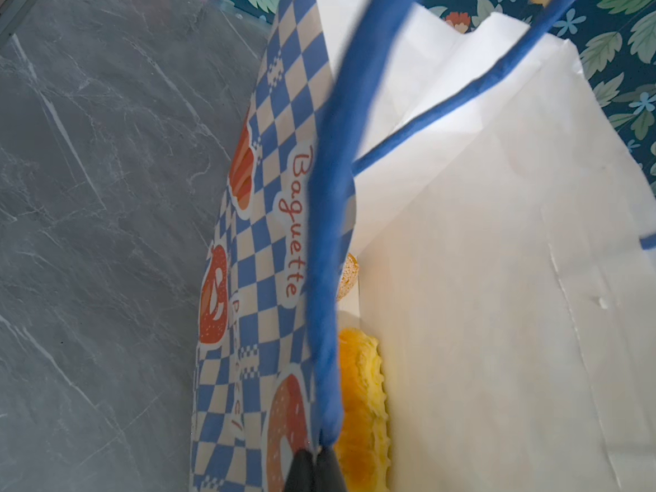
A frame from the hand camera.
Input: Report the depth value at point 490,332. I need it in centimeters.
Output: 22.2 cm.
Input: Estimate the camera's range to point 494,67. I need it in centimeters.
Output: 18.8 cm.
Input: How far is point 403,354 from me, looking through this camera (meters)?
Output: 0.298 m.
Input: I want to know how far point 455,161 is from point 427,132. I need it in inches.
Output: 1.3 in.
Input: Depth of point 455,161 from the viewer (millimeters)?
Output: 256 mm.
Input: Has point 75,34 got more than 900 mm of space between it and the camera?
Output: Nope.
